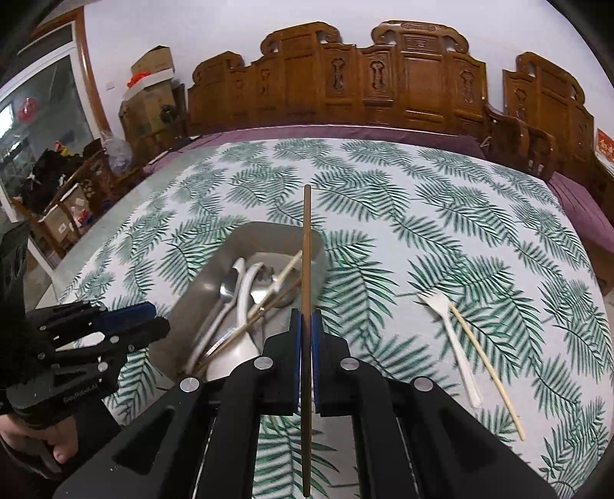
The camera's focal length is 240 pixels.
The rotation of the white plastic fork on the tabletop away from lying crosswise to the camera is 76 deg.
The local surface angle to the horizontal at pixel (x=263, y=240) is 87 deg.
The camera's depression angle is 43 deg.
